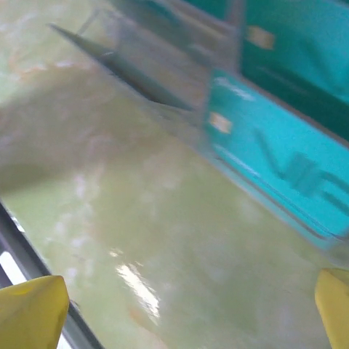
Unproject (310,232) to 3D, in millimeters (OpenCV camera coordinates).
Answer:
(66, 29, 135)

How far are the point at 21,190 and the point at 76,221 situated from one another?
53 millimetres

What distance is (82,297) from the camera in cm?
16.7

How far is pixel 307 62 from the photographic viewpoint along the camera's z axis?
109 millimetres

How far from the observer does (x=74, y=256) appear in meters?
0.176

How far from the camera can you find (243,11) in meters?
0.117

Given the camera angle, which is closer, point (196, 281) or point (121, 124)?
point (196, 281)

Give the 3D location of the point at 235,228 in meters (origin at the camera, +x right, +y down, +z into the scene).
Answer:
(0.033, 0.029, 0.152)

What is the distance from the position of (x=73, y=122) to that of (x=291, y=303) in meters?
0.178

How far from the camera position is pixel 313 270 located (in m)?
0.135

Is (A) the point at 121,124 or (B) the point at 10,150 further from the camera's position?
(B) the point at 10,150

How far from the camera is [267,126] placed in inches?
4.75

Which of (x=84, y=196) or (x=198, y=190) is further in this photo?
(x=84, y=196)

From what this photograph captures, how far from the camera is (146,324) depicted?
152 mm

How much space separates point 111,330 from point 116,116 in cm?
13.2

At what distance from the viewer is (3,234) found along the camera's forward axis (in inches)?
7.73

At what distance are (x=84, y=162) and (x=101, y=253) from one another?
6.2 centimetres
